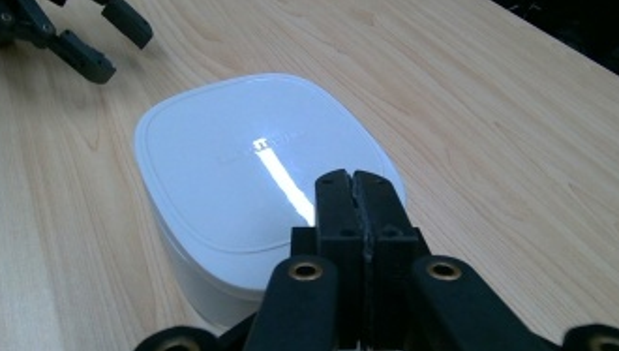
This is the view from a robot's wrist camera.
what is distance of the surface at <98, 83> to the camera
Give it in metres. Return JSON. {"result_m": 0.313}
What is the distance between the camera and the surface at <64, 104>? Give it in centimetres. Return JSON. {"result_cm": 31.3}
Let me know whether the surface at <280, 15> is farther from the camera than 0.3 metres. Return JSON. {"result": true}
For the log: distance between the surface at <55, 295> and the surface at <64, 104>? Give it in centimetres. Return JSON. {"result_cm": 16.3}
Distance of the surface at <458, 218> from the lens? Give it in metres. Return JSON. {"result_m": 0.271}
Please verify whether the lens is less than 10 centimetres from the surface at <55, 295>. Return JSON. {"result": false}
